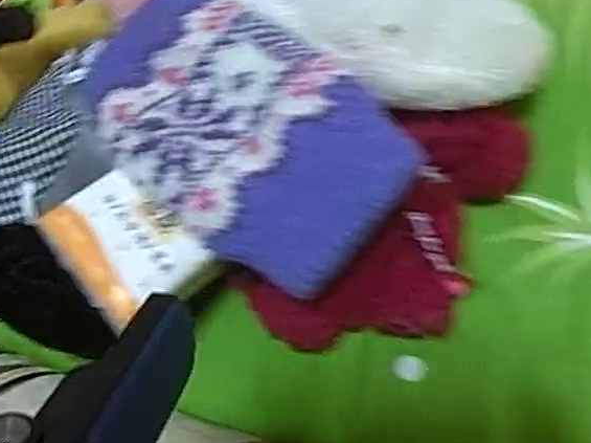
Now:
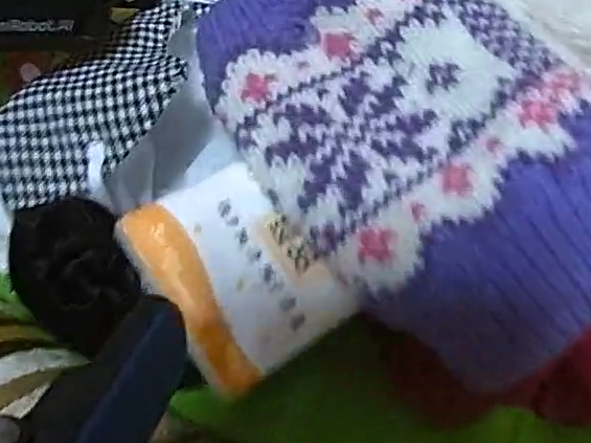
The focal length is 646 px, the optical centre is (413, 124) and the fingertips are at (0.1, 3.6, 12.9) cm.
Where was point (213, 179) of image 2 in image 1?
[101, 182]
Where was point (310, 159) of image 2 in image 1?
[157, 151]
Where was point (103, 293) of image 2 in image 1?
[39, 283]
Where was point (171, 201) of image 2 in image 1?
[72, 200]
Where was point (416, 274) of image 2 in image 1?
[236, 214]
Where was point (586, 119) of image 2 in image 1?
[340, 87]
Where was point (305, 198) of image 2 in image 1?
[157, 177]
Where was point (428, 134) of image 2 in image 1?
[234, 121]
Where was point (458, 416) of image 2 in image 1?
[312, 336]
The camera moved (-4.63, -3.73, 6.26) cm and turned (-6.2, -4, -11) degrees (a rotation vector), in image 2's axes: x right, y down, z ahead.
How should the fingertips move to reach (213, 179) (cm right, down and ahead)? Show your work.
Same point in image 1: (101, 182)
Lens distortion: large, but it mostly cancels out here
Corrected for the turn = (101, 182) rotated by (6.2, 4, 11) degrees = (156, 57)
Parallax in y = 57 - 179 = -122 px
Pixels from centre = 57 - 124 = -67 px
Depth = (focal length * move down - pixels from centre * move ahead) / parallax = (646 * (-3.73) - (-67) * 6.26) / (-122) = (-2409.58 - (-419.42)) / (-122) = -1990.16 / (-122) = 16.3 cm
Right of the camera ≈ -5.2 cm
Down from the camera ≈ 1.4 cm
From the fingertips = (right, down, depth) - fingertips = (-5.2, 1.4, 16.3) - (0.1, 3.6, 12.9) = (-5.3, -2.2, 3.4) cm
Would closing now pinch that exact spot? no
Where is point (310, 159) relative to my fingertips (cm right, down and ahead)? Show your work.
Same point in image 1: (157, 151)
Lens distortion: large, but it mostly cancels out here
Corrected for the turn = (157, 151) rotated by (6.2, 4, 11) degrees = (213, 37)
Parallax in y = 37 - 159 = -122 px
Pixels from centre = 37 - 124 = -87 px
Depth = (focal length * move down - pixels from centre * move ahead) / parallax = (646 * (-3.73) - (-87) * 6.26) / (-122) = (-2409.58 - (-544.62)) / (-122) = -1864.96 / (-122) = 15.3 cm
Right of the camera = (x - centre x) * depth / focal length = (310 - 413) * 15.3 / 646 = -2.4 cm
Down from the camera = (y - centre y) * depth / focal length = (159 - 124) * 15.3 / 646 = 0.8 cm
From the fingertips = (right, down, depth) - fingertips = (-2.4, 0.8, 15.3) - (0.1, 3.6, 12.9) = (-2.5, -2.8, 2.4) cm
Would closing now pinch that exact spot? no
